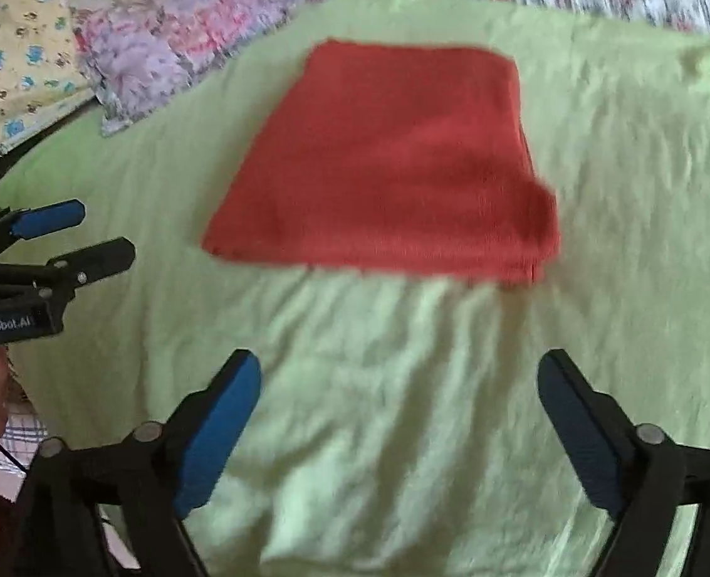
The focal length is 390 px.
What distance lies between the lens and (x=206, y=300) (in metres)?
0.27

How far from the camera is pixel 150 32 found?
48.0 cm

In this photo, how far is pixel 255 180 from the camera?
283mm

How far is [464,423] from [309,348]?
3.96 inches

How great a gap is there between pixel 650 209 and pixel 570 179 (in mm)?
72

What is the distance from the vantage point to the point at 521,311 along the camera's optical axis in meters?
0.21

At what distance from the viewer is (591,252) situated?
213mm

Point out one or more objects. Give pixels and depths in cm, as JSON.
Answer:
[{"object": "sheet", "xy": [684, 274], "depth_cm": 17.3}]

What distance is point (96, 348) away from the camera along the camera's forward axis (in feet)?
0.86

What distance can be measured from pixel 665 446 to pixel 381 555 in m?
0.14

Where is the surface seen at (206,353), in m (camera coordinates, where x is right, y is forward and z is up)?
(-0.098, 0.239, -0.044)

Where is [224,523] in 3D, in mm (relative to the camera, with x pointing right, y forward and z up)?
(-72, 169, -125)

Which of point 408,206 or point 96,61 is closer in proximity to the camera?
point 408,206

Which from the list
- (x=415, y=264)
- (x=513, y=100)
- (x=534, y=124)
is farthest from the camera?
(x=534, y=124)

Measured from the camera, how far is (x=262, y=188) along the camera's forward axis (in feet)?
0.91

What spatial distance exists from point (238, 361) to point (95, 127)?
675 millimetres

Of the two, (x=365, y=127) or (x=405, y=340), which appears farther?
(x=365, y=127)

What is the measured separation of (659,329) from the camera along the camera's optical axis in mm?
161
